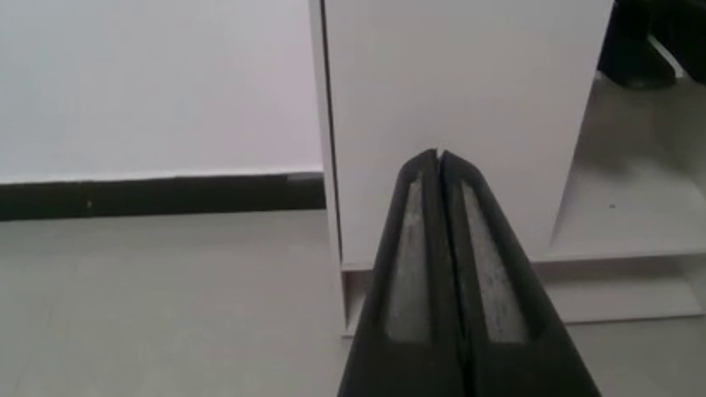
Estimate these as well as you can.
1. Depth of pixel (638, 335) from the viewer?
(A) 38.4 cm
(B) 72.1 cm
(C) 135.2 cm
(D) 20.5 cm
B
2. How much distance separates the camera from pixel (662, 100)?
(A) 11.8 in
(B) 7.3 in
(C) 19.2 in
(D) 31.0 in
D
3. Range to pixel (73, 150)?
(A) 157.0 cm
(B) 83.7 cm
B
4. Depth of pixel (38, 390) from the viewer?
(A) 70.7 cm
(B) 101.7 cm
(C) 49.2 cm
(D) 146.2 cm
A
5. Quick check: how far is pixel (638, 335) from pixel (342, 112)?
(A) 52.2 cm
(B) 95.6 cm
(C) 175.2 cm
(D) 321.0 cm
A
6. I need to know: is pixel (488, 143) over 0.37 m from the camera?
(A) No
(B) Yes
B
